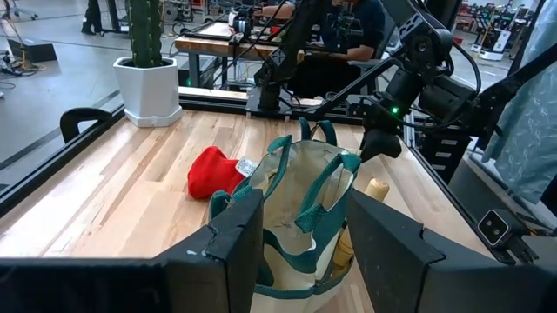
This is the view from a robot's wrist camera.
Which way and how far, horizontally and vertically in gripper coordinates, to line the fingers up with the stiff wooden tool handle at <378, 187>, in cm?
right by 6.9, down by 4.5

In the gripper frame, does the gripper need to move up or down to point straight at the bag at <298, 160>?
down

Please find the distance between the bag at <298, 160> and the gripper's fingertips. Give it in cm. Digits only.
24.1

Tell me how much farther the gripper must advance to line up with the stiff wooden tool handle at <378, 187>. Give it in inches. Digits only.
4.4

